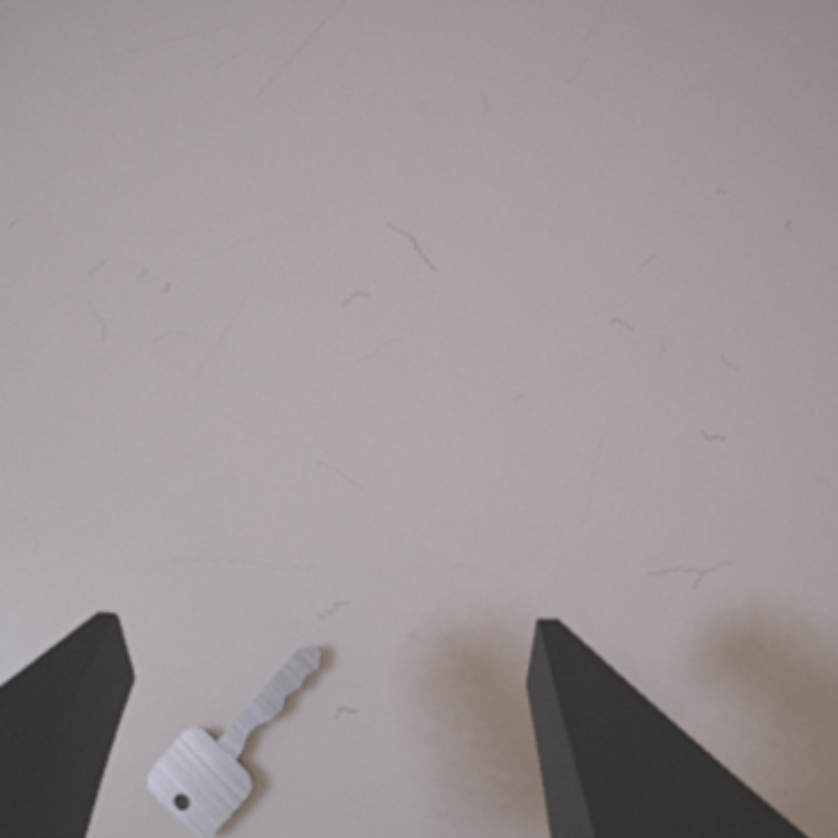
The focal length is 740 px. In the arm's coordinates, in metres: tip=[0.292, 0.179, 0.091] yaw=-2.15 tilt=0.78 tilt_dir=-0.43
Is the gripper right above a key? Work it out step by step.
Key: pixel (219, 759)
Spot straight below the gripper: (374, 658)
Gap right in the image ≈ -0.033 m
Gap up in the image ≈ -0.023 m
Image right, in the arm's axes = (cos(yaw), sin(yaw)) = (cos(-2.15), sin(-2.15)) = (-0.547, -0.837)
Image up, in the arm's axes = (-sin(yaw), cos(yaw)) = (0.837, -0.547)
Move = gap right * image right + gap up * image up = -0.033 * (-0.547, -0.837) + (-0.023) * (0.837, -0.547) = (-0.001, 0.040) m
Goal = tip + move = (0.292, 0.179) + (-0.001, 0.040) = (0.291, 0.219) m
Length of the move = sqrt((-0.001)^2 + 0.040^2) = 0.040 m
Lined up (within 0.02 m)? 0.040 >= 0.02, so no
